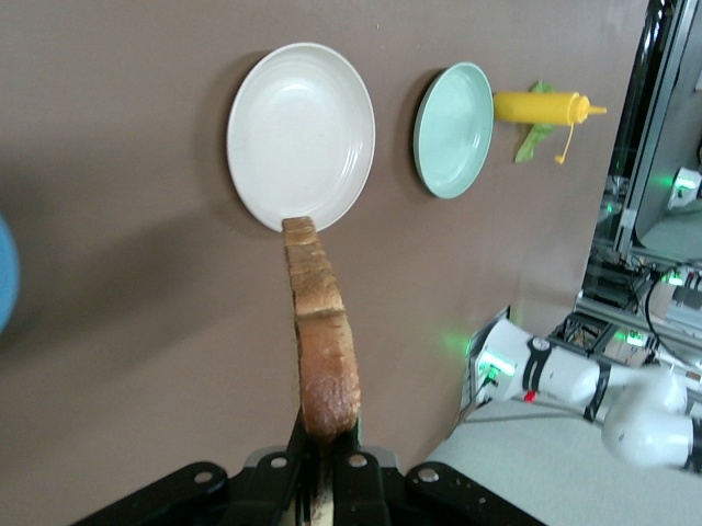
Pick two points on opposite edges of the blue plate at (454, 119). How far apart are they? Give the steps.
Real size ≈ 19.8 cm
Edge pixels: (437, 195), (470, 63)
Size in the image = sqrt((470 - 437)^2 + (195 - 63)^2) = 136 px
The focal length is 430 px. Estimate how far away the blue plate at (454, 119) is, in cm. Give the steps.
Distance = focal length * real size / size in the image = 430 * 19.8 / 136 = 62.6 cm
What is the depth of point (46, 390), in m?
0.369
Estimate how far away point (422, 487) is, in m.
0.105
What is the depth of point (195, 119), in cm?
39.2
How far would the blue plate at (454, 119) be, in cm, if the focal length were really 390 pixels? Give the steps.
Distance = focal length * real size / size in the image = 390 * 19.8 / 136 = 56.8 cm
